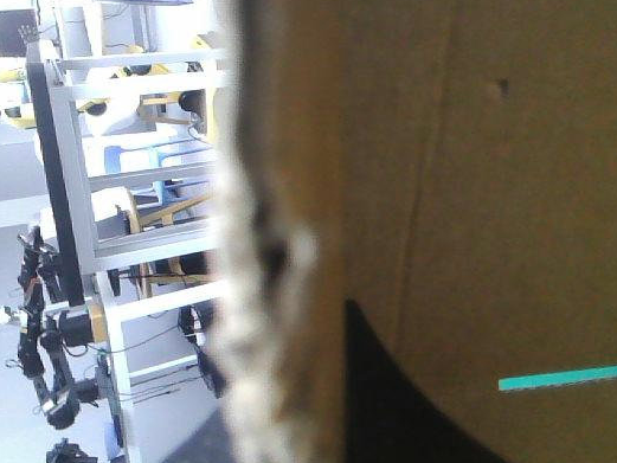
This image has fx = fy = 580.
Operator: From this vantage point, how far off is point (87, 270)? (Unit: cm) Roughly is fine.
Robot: 186 cm, roughly.
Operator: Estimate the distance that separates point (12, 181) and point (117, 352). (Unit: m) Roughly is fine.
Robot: Around 3.45 m, point to point.
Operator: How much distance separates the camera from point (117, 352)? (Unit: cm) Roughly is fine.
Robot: I'd say 194 cm.
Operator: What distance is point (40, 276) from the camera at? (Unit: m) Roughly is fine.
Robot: I'd estimate 2.13 m.
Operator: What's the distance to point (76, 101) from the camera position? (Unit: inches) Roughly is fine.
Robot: Depth: 66 in.
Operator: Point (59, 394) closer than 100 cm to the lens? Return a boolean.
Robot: False
